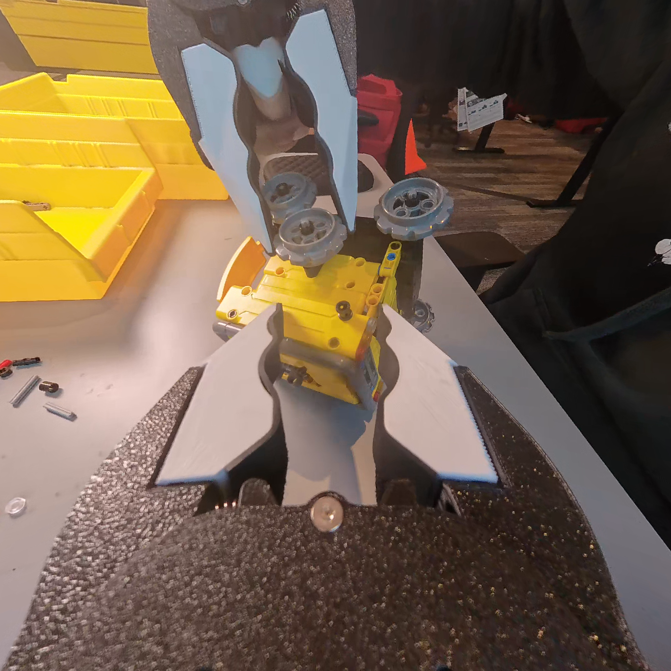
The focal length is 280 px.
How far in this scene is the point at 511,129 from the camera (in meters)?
3.644

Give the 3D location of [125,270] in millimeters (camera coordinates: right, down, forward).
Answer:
(-232, -72, 311)

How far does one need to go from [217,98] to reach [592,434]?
33.3 cm

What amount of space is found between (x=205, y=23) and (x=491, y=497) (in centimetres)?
22.5

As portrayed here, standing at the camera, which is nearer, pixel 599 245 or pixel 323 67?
pixel 323 67

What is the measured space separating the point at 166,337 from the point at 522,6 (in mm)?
434

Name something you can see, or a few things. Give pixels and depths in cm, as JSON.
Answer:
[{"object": "yellow toy brick vehicle", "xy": [319, 305], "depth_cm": 15.1}, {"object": "grey table", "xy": [109, 345], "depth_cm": 24.6}]

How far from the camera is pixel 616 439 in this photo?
20.5cm

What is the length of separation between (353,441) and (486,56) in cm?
38.1

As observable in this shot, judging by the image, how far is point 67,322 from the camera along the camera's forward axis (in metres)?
0.259

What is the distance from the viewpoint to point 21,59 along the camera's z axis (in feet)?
2.032

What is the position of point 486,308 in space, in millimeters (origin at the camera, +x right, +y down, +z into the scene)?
(180, -33, 336)

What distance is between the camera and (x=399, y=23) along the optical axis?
242 millimetres

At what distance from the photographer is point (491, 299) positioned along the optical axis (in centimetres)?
35.6

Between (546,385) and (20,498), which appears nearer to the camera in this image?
(20,498)

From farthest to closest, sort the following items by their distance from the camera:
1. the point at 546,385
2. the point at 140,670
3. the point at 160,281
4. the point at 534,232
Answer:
the point at 534,232 → the point at 160,281 → the point at 546,385 → the point at 140,670

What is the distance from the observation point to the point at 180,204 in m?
0.410

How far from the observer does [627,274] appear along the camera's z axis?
0.205 m
